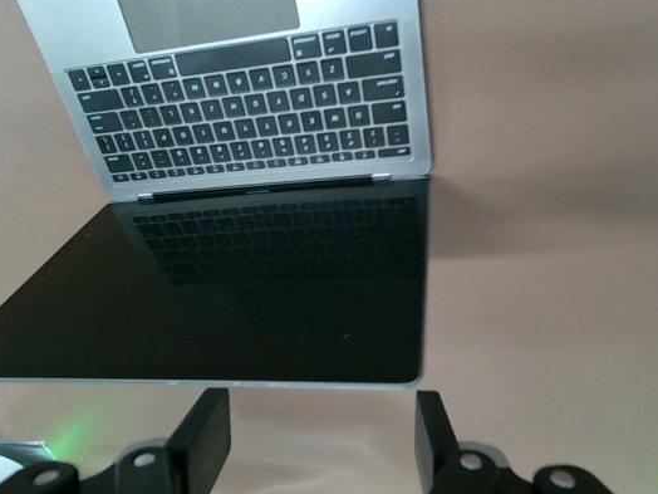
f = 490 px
How far back from the lens is pixel (588, 475)? Report lengths in inches. No need to be exact. Approximately 4 in.
need distance pixel (588, 475) to pixel (261, 81)
Report lengths in inches. No need to be exact. Approximately 13 in.
Depth to pixel (200, 98), please. Report lengths in inches. No need to be exact. Approximately 15 in.
What's the z-distance of pixel (261, 81) from the camera? Report lengths in inches. No need to be exact. Approximately 15 in.
